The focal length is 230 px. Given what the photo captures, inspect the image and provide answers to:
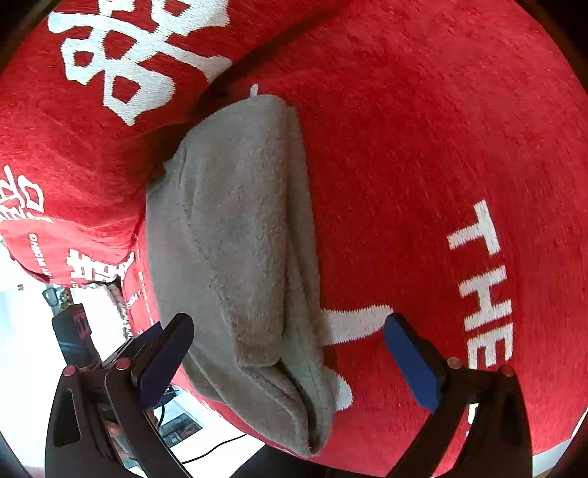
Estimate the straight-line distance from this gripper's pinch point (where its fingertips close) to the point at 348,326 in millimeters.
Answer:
41

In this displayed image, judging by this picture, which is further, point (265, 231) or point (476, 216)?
point (265, 231)

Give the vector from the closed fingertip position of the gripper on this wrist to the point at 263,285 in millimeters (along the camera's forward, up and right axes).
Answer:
(4, 16, -16)

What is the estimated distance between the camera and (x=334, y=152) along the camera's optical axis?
0.428 feet

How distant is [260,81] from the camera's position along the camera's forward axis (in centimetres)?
15.5

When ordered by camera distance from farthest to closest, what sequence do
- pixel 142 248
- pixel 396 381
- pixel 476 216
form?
pixel 142 248 → pixel 396 381 → pixel 476 216

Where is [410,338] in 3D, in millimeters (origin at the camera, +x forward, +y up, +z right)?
(85, -40, 54)

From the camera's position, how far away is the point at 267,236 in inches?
5.19

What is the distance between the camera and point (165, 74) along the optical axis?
11.2cm

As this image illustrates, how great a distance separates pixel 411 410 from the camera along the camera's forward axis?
0.370 ft

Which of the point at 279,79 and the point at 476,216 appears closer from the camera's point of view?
the point at 476,216

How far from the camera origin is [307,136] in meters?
0.140

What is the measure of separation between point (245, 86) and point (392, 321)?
21.7 cm

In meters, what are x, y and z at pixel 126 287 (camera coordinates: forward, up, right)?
(0.756, -0.157, -0.678)

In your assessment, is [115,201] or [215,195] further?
[115,201]

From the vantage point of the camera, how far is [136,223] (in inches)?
16.91

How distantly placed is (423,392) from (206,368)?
0.658 feet

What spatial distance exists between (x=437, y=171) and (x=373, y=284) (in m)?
0.075

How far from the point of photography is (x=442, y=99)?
0.084 m

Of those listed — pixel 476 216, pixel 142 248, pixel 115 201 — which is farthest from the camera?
pixel 142 248

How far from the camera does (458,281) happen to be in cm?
9.7

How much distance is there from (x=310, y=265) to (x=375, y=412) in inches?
4.98

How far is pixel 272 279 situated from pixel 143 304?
617mm

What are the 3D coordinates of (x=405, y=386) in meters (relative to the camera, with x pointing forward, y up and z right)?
(0.117, -0.091, 0.078)

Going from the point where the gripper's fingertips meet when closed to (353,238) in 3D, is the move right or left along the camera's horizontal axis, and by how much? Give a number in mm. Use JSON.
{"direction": "right", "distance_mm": 37}

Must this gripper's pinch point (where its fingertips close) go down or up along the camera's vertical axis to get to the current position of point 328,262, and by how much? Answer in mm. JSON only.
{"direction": "up", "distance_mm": 28}

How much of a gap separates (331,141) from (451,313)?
12.6 centimetres
